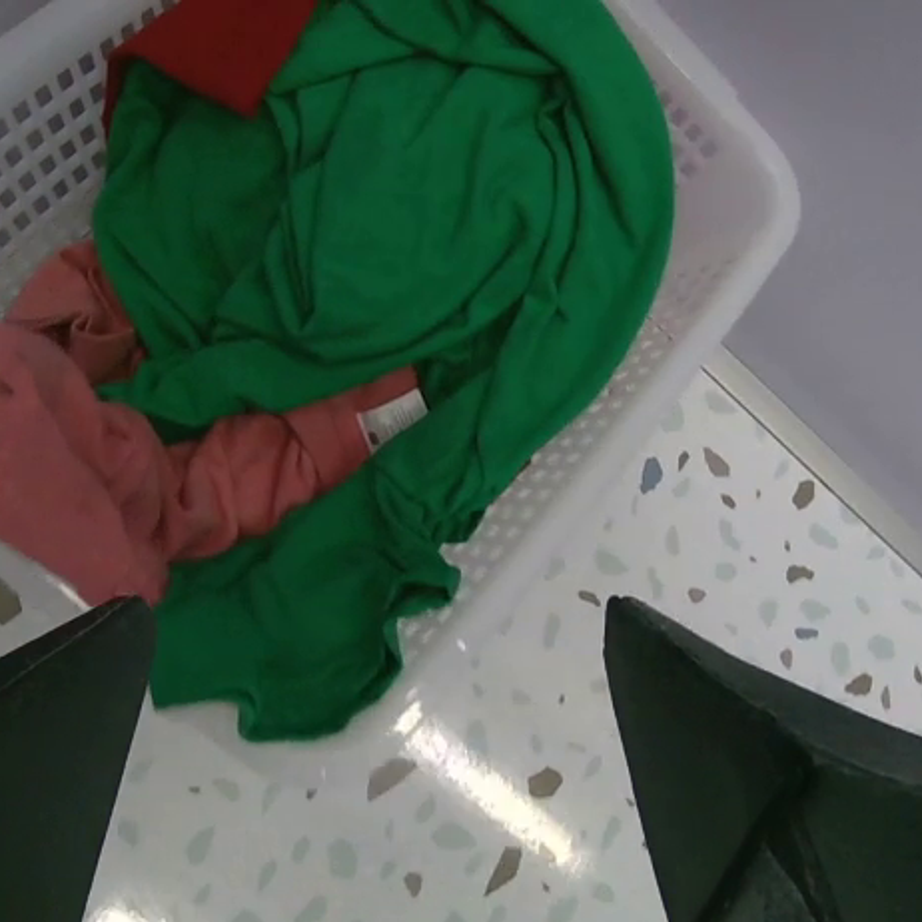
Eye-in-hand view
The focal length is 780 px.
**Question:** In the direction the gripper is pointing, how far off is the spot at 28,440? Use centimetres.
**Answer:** 7.6

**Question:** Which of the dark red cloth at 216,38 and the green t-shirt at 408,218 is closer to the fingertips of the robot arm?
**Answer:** green t-shirt

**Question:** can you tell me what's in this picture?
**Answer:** a white basket holding green, pink and red fabric sits on a speckled floor by a pale wall, with two dark gripper fingers in front.

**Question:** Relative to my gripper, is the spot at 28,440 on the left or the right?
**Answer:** left

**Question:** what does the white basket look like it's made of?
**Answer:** white plastic

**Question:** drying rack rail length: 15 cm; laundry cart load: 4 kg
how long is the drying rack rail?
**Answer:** the drying rack rail is 15 cm long.

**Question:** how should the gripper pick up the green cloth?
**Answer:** pinch a loose fold and lift slowly

